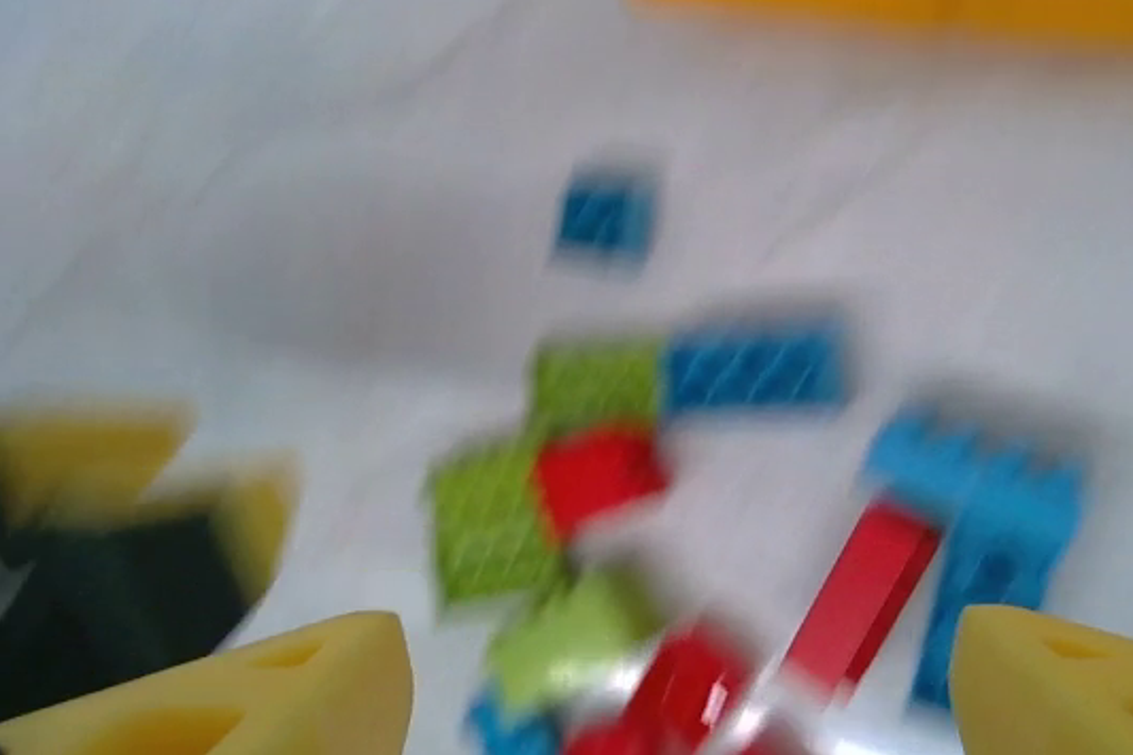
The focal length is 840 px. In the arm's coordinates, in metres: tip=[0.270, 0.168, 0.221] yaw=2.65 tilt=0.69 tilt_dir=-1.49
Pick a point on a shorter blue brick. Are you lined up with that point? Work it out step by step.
Shorter blue brick: at (519, 749)
Spot straight below the gripper: (918, 506)
Error right in the image ≈ -0.160 m
Error up in the image ≈ -0.102 m
Image right, in the arm's axes = (cos(yaw), sin(yaw)) = (cos(2.65), sin(2.65)) = (-0.882, 0.472)
Image up, in the arm's axes = (-sin(yaw), cos(yaw)) = (-0.472, -0.882)
Move = error right × image right + error up × image up = -0.160 × (-0.882, 0.472) + (-0.102) × (-0.472, -0.882) = (0.189, 0.014) m
Target = tip + move = (0.270, 0.168) + (0.189, 0.014) = (0.459, 0.182) m
Length of the move = √(0.189² + 0.014²) = 0.190 m
Lined up (within 0.02 m)? 0.190 ≥ 0.02, so no
